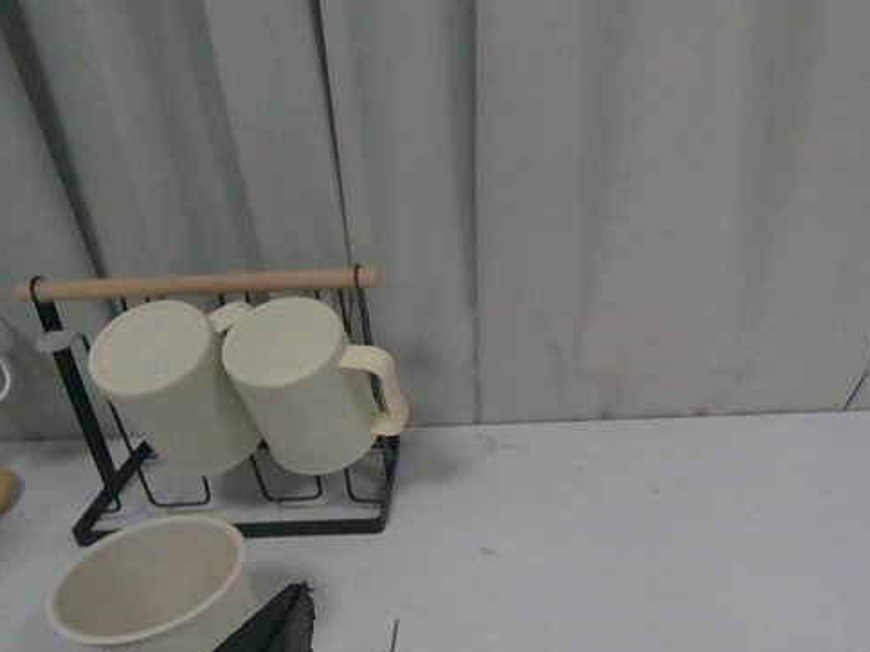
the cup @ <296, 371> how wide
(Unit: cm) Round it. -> Roughly 9 centimetres.
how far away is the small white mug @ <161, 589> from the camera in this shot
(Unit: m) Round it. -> Roughly 0.42 metres.
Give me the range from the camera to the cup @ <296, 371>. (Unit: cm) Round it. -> Roughly 43 centimetres.
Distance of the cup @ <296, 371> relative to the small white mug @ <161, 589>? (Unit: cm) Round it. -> Roughly 15 centimetres.
